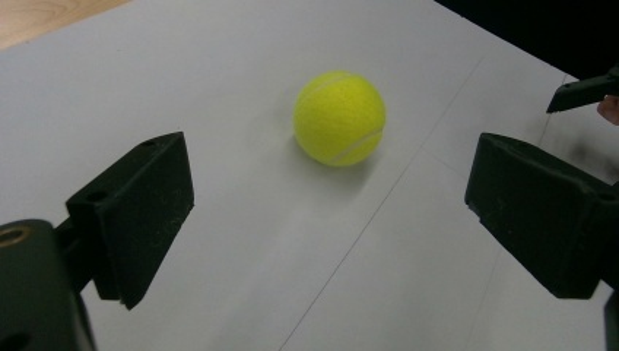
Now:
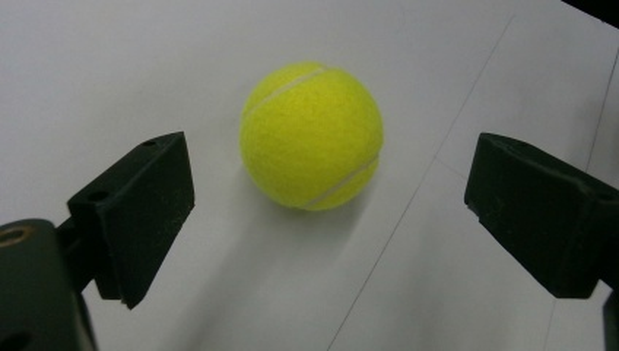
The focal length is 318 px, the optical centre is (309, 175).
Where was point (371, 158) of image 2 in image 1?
[378, 129]
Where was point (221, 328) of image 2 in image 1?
[276, 235]
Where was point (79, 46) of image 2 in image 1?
[177, 56]
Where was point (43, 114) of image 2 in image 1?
[156, 97]
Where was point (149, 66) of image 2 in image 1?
[224, 72]
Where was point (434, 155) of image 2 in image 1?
[420, 145]
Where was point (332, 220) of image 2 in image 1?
[348, 179]
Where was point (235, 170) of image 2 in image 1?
[283, 142]
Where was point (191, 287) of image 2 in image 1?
[256, 209]
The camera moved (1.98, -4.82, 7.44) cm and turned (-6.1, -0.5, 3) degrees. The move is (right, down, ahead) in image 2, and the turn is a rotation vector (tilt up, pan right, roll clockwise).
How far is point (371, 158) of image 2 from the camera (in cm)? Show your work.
In image 1: (378, 129)
Lens distortion: small
Without the rotation = (378, 129) rotated by (6.1, 0.5, -3) degrees = (379, 90)
Shift in y = 90 − 158 = -68 px
Pixels from centre = 90 − 175 = -85 px
Depth = (focal length × move down − pixels from centre × move ahead) ÷ shift = (318 × (-4.82) − (-85) × 7.44) ÷ (-68) = (-1532.76 − (-632.4)) ÷ (-68) = -900.36 ÷ (-68) = 13.2 cm
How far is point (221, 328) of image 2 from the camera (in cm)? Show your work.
In image 1: (276, 235)
Lens distortion: small
Without the rotation = (276, 235) rotated by (6.1, 0.5, -3) degrees = (282, 202)
Shift in y = 202 − 328 = -126 px
Pixels from centre = 202 − 175 = 27 px
Depth = (focal length × move down − pixels from centre × move ahead) ÷ shift = (318 × (-4.82) − 27 × 7.44) ÷ (-126) = (-1532.76 − 200.88) ÷ (-126) = -1733.64 ÷ (-126) = 13.8 cm
